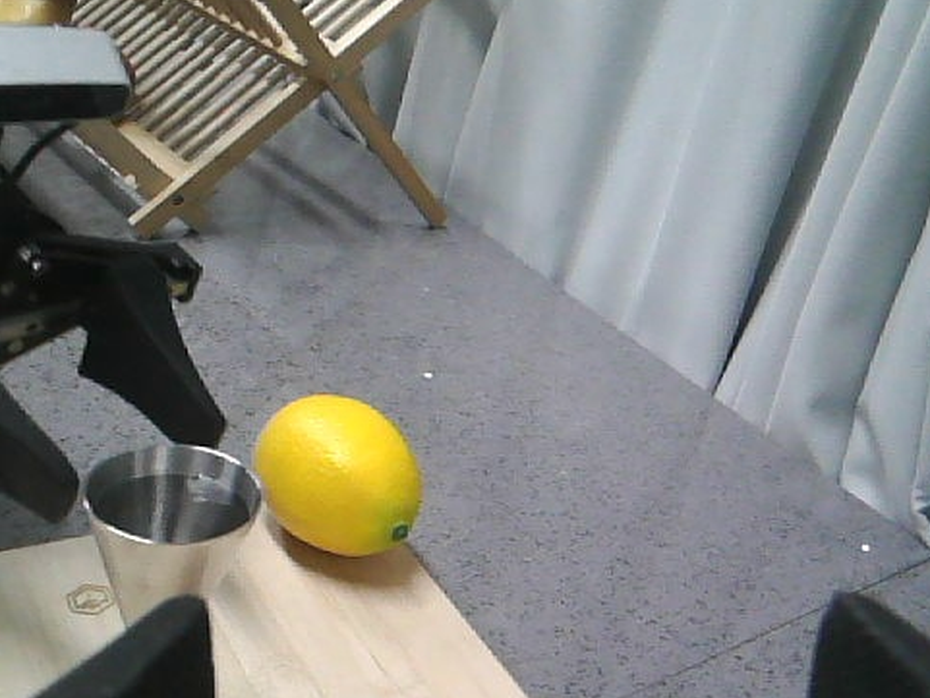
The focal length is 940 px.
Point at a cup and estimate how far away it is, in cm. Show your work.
Position in the image: (173, 509)
Edges: (155, 448), (205, 594)
Span in pixels = √((205 − 155)² + (594 − 448)²) = 154 px
Real span ≈ 4.2 cm
Depth = focal length × real span ÷ span in pixels = 940 × 4.2 ÷ 154 = 25.6 cm
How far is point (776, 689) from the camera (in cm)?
46.1
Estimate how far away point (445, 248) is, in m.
0.859
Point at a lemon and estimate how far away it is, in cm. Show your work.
Position in the image: (337, 466)
Edges: (311, 395), (367, 554)
Span in pixels = √((367 − 311)² + (554 − 395)²) = 169 px
Real span ≈ 7.7 cm
Depth = focal length × real span ÷ span in pixels = 940 × 7.7 ÷ 169 = 42.8 cm
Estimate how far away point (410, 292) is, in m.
0.755
